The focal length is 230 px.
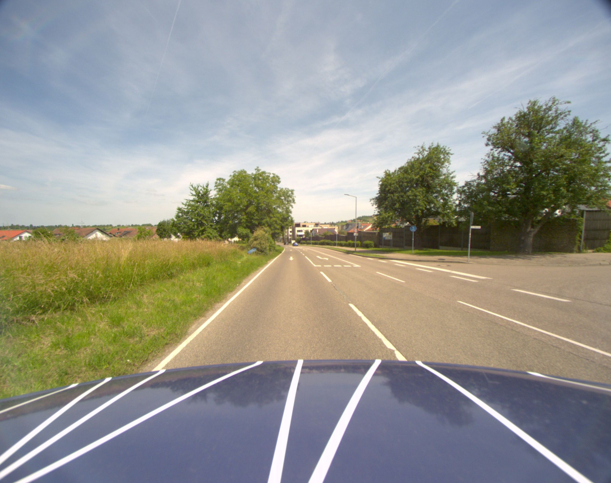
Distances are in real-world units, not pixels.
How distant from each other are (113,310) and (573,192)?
23.7 m

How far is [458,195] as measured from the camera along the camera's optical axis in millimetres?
21978

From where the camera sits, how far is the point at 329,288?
8.10 metres

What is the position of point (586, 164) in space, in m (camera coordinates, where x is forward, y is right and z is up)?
(15.65, 18.50, 5.05)

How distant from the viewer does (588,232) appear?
18.2 meters

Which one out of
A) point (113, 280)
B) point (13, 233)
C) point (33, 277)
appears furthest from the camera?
point (13, 233)

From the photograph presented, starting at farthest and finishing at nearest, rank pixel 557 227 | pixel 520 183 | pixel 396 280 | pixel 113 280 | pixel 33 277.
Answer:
1. pixel 557 227
2. pixel 520 183
3. pixel 396 280
4. pixel 113 280
5. pixel 33 277

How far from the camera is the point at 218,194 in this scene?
32025 millimetres

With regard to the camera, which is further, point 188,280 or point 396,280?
point 396,280

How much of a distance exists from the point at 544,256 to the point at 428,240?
14.1 metres

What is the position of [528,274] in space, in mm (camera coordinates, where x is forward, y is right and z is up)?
(11850, 11241, -1687)

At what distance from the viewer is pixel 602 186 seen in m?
13.9

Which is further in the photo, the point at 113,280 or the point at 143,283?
the point at 143,283

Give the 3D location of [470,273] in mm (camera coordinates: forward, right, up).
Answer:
(12318, 8697, -1694)

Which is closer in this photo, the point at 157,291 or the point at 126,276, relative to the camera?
the point at 126,276

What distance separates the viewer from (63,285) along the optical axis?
4.10m

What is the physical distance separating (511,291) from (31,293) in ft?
40.8

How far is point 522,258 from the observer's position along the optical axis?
667 inches

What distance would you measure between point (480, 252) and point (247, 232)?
24876 mm

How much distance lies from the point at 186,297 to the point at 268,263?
37.7 feet

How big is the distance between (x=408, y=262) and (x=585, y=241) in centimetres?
1352

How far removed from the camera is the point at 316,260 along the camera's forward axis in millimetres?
19867

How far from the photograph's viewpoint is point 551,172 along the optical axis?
18178mm
